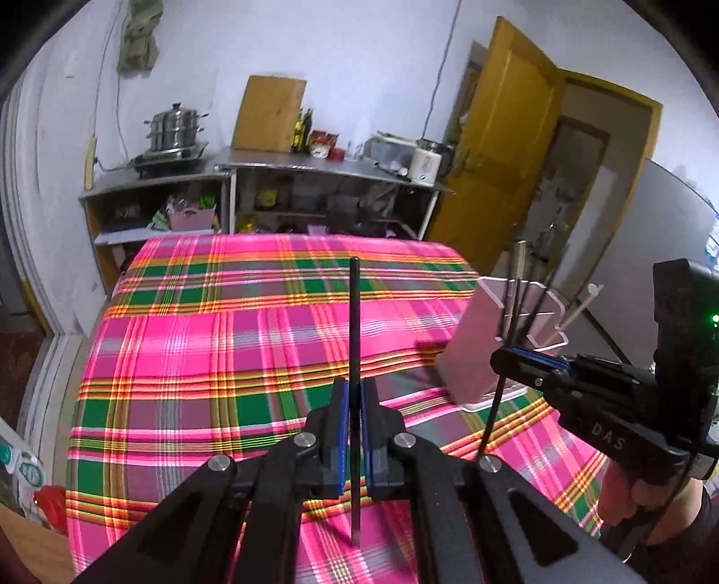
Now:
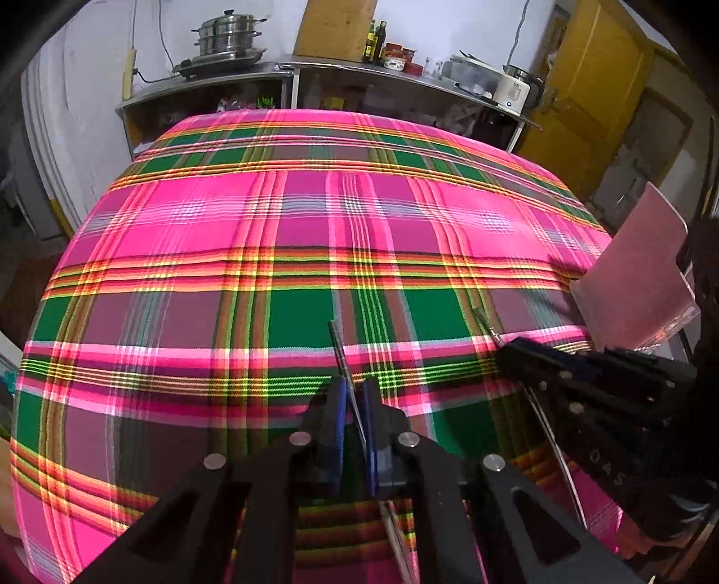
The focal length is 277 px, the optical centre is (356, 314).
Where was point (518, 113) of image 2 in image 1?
[432, 184]
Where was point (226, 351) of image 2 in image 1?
[218, 429]
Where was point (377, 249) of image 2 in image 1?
[289, 366]
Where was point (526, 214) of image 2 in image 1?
[404, 310]
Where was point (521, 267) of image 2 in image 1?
[387, 358]
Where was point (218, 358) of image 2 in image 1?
[215, 432]
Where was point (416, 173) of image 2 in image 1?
[318, 299]
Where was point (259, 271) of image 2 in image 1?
[227, 385]
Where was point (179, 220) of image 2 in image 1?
[172, 352]
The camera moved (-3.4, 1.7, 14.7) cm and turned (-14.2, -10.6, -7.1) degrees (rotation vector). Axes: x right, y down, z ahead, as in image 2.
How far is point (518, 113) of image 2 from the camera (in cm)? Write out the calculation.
Match in image 1: (432, 184)
Lens distortion: too large to triangulate
Estimated depth ≈ 82.3 cm
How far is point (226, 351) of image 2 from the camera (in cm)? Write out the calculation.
Match in image 1: (218, 429)
Lens distortion: too large to triangulate
Estimated depth ≈ 12.5 cm
